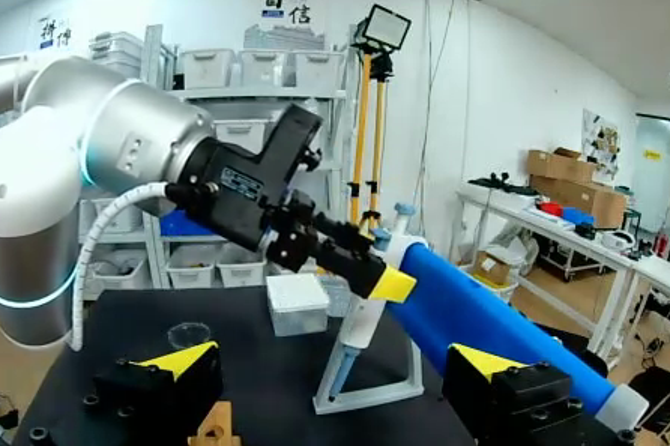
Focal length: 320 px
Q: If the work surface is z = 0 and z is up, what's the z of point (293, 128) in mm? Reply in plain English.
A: Its height is 363 mm.
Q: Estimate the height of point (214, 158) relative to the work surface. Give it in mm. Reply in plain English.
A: Its height is 343 mm.
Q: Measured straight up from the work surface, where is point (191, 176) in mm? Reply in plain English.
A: It's 330 mm up.
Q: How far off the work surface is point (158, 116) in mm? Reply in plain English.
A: Its height is 376 mm.
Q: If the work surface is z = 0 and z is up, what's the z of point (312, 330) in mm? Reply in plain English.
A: Its height is 0 mm.
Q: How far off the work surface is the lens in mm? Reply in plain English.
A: It's 361 mm up.
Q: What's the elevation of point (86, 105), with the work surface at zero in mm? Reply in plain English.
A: It's 393 mm up.
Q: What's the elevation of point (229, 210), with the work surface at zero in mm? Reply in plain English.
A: Its height is 307 mm.
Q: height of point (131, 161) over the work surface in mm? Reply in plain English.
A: It's 346 mm up.
